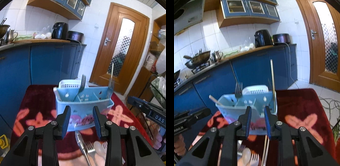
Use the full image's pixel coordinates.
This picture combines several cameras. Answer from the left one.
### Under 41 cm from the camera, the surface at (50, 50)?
No.

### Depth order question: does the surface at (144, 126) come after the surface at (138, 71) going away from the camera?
No.

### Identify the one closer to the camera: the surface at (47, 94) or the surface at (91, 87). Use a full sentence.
Comparing the surface at (47, 94) and the surface at (91, 87), the smaller distance from the camera belongs to the surface at (91, 87).

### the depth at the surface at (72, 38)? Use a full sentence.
The camera sees the surface at (72, 38) at a depth of 123.4 cm.

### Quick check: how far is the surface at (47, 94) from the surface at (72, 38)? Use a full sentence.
A straight line from the surface at (47, 94) to the surface at (72, 38) would be 120.9 cm long.

